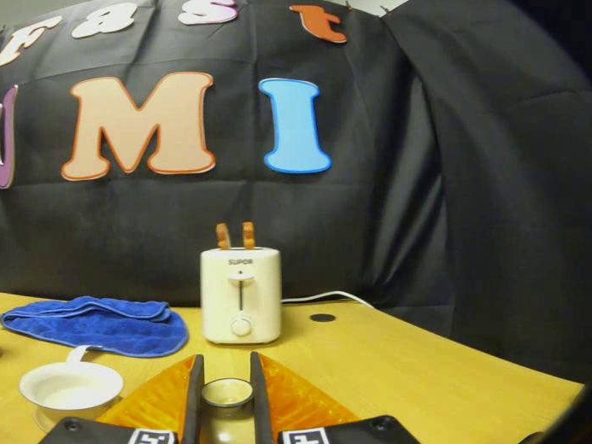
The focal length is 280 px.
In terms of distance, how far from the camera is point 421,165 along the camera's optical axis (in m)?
0.686

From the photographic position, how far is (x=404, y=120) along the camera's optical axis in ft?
2.382

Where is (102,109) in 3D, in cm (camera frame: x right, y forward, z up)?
(-45.2, 50.5, 33.3)

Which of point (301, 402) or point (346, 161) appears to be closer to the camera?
point (301, 402)

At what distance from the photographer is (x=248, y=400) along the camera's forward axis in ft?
0.312

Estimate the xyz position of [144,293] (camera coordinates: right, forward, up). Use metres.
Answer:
(-0.360, 0.571, -0.197)

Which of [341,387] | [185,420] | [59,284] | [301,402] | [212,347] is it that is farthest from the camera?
[59,284]

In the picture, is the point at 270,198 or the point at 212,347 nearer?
the point at 212,347

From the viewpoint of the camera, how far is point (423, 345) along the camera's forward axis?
1.215 feet

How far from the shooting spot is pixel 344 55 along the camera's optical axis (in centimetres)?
75.0

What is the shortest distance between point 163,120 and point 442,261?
81.0 cm

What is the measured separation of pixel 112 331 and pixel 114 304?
0.241ft

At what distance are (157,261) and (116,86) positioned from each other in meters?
0.531

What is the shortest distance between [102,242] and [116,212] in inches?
3.53

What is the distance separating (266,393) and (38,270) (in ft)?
2.406

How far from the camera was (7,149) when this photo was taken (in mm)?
380

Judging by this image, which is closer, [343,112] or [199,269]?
[199,269]

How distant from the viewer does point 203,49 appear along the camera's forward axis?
607 mm

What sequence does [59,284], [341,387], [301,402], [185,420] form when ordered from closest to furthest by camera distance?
1. [185,420]
2. [301,402]
3. [341,387]
4. [59,284]

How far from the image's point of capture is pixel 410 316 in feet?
2.237

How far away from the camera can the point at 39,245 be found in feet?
1.503

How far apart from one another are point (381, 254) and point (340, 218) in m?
0.154

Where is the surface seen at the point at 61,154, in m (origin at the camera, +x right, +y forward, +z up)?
(-0.552, 0.470, 0.204)
